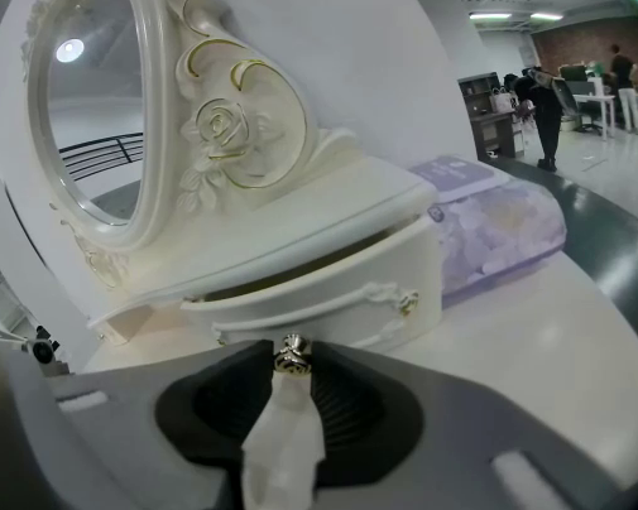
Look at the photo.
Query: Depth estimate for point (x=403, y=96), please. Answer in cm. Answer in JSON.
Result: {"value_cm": 17.1}
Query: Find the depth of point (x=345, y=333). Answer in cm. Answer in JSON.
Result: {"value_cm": 11.1}
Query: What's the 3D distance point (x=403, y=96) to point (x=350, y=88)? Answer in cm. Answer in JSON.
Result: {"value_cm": 6.2}
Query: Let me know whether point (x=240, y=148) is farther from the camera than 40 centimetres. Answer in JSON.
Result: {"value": false}
